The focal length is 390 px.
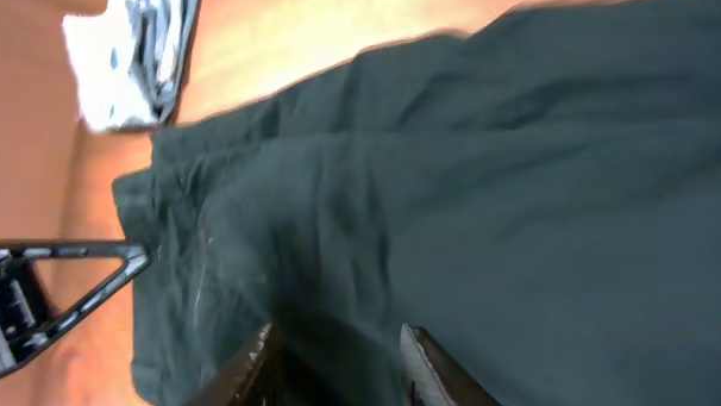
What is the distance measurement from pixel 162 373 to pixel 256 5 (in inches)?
13.70

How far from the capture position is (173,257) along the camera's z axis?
36.4 centimetres

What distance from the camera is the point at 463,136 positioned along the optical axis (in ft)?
0.652

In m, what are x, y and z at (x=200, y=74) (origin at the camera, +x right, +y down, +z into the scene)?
(-0.176, -0.141, 0.416)

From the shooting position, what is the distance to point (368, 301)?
226 mm

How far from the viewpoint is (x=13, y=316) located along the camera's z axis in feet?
0.601

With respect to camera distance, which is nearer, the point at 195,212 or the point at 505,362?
the point at 505,362

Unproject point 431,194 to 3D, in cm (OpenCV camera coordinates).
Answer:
(3.8, -0.4, 20.8)

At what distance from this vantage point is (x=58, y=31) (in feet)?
2.339

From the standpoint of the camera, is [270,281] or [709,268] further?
[270,281]

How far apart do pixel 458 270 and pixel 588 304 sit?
5.7 centimetres

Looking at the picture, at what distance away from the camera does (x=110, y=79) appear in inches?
17.83

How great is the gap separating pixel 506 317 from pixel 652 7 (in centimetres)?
14.0

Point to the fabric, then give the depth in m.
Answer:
(544,167), 0.173 m

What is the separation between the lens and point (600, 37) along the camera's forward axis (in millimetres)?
164

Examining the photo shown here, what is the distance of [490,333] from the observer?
0.594 ft

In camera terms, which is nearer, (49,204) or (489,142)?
(489,142)

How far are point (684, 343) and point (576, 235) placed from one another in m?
0.050
